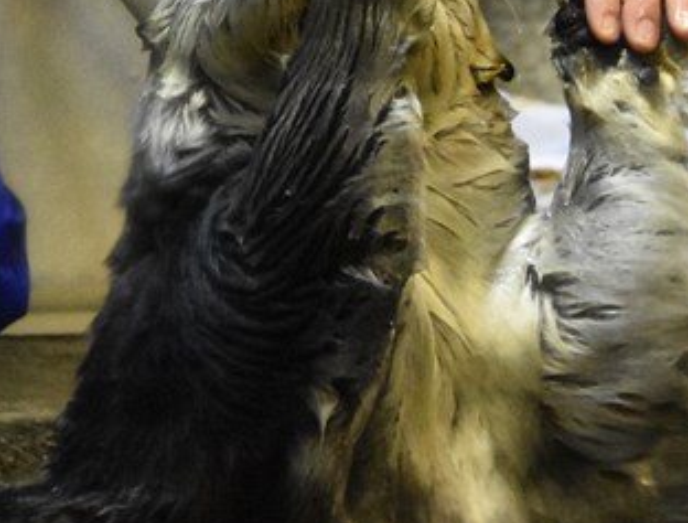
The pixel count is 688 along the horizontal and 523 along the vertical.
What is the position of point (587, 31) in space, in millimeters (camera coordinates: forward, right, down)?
(4184, 234, -220)

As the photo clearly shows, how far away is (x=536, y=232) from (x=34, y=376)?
150 centimetres

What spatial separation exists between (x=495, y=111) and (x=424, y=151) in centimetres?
31

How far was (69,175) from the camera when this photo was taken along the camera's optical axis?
6.18 meters

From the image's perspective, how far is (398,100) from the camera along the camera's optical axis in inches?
157

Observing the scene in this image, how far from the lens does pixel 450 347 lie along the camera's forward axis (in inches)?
170

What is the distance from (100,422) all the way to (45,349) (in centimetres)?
176

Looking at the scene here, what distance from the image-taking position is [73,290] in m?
6.25

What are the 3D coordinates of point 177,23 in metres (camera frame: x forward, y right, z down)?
(4.37, -0.17, -0.24)

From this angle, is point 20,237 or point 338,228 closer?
point 338,228

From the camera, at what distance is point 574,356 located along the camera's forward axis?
13.9 ft

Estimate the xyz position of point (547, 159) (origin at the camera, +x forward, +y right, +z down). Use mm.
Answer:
(8799, 411, -205)

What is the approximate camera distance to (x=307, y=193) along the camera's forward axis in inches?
155

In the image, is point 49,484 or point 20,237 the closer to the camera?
point 49,484

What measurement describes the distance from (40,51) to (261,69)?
190 cm

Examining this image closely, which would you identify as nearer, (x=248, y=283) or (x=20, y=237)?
(x=248, y=283)

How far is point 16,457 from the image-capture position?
16.8 ft

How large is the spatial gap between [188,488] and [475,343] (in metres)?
0.34

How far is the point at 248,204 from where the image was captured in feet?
13.2

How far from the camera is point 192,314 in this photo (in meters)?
4.12

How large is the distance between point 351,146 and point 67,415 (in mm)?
613
